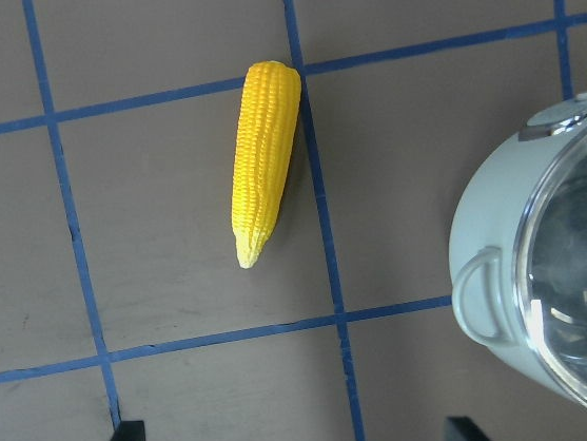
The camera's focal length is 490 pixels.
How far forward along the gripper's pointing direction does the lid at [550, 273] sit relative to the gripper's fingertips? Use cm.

~25.4 centimetres

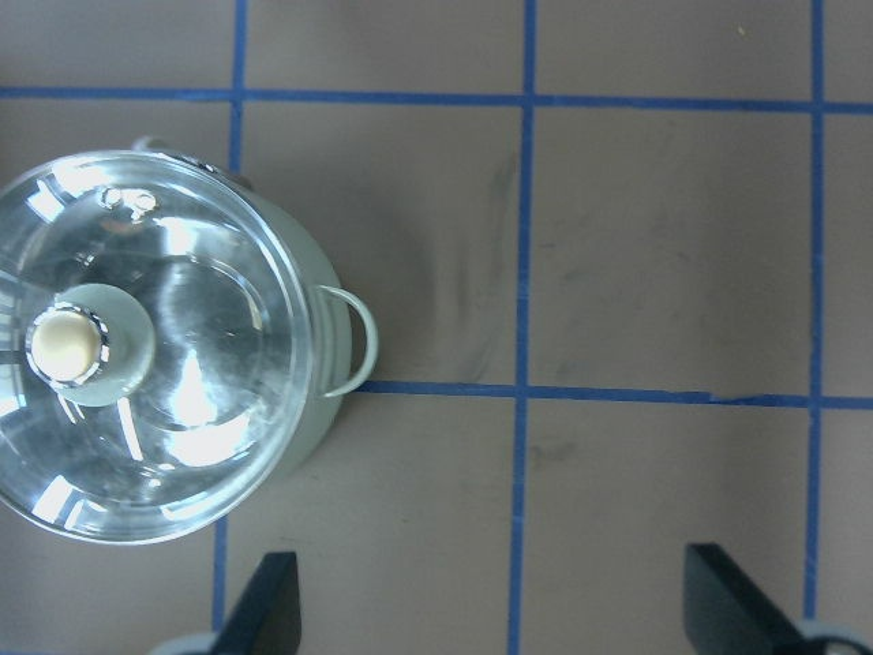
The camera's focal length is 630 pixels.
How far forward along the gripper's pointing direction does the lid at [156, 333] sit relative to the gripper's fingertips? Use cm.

~24.1 centimetres

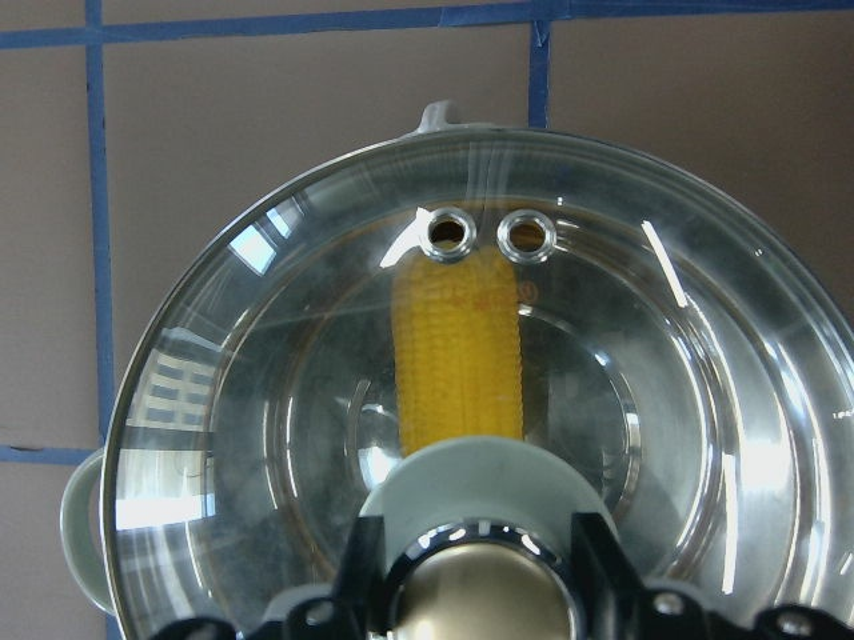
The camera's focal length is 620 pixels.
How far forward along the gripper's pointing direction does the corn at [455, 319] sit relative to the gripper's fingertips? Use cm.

~6.9 centimetres

